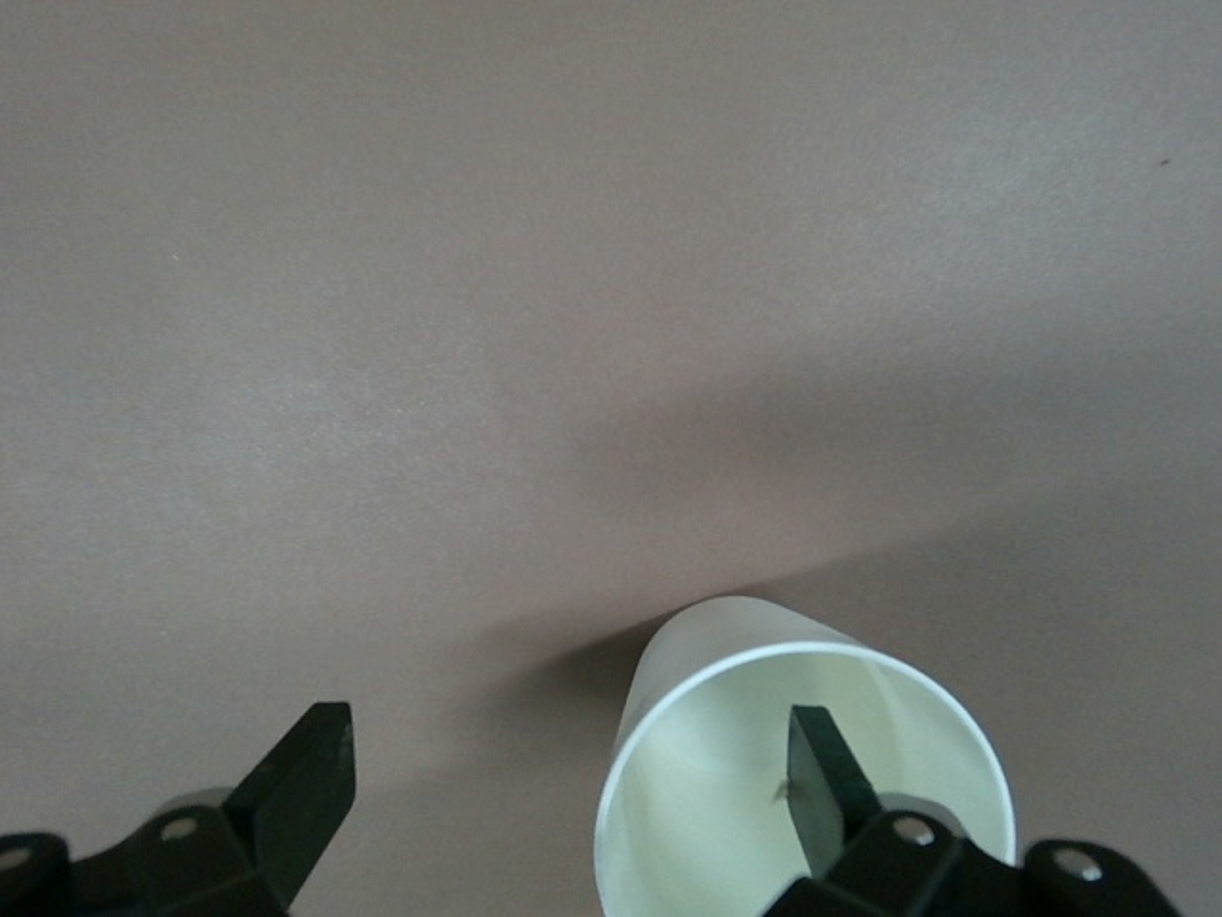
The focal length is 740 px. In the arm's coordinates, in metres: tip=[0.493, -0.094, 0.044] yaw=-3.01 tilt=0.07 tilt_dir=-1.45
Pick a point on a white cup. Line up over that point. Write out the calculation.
White cup: pixel (694, 830)
Spot straight below the gripper: (582, 676)
Offset right in the picture ~ 0.030 m
Offset up in the picture ~ -0.036 m
Picture right, in the arm's axes = (cos(yaw), sin(yaw)) = (cos(-3.01), sin(-3.01)) = (-0.991, -0.131)
Picture up, in the arm's axes = (-sin(yaw), cos(yaw)) = (0.131, -0.991)
Move = offset right * picture right + offset up * picture up = 0.030 * (-0.991, -0.131) + (-0.036) * (0.131, -0.991) = (-0.034, 0.032) m
New position = tip + move = (0.493, -0.094) + (-0.034, 0.032) = (0.459, -0.062) m
Length of the move = sqrt((-0.034)**2 + 0.032**2) = 0.047 m
Lined up before moving (within 0.02 m)? 0.047 >= 0.02, so no
